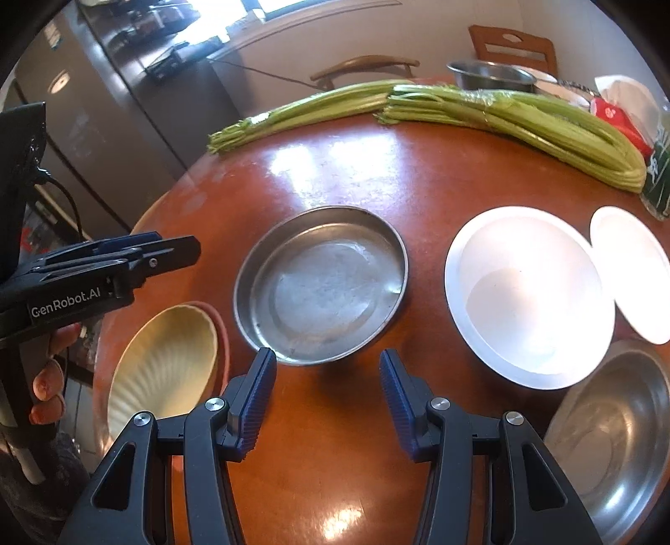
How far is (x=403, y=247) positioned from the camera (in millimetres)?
177

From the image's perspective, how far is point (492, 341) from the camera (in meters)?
0.142

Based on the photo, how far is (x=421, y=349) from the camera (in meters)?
0.159

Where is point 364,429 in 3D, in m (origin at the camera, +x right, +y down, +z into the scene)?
(0.021, 0.089, 0.143)

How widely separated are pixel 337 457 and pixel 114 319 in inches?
14.77

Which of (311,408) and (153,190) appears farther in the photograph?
(153,190)

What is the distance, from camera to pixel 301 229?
233 mm

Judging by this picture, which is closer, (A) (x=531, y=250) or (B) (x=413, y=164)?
(A) (x=531, y=250)

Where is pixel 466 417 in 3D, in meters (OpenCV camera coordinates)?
(0.043, 0.042, 0.066)

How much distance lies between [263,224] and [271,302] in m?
0.106

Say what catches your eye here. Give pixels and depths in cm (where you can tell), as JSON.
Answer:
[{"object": "round red-brown tabletop", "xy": [359, 439], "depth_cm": 14.0}, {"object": "white bowl", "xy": [527, 297], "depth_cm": 14.1}, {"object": "pinkish plate", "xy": [221, 330], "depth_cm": 17.8}, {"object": "shallow steel pan", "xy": [322, 285], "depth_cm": 20.6}, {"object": "steel bowl", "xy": [616, 436]}, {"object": "ribbed cream bowl", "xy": [163, 369], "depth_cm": 19.7}]

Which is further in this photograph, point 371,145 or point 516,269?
point 371,145

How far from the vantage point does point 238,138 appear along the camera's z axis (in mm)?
428

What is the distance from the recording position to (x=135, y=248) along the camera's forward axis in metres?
0.107

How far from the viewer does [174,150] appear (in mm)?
698

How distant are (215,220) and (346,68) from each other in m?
1.063

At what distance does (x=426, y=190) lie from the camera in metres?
0.230

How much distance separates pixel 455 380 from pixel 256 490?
0.156 meters
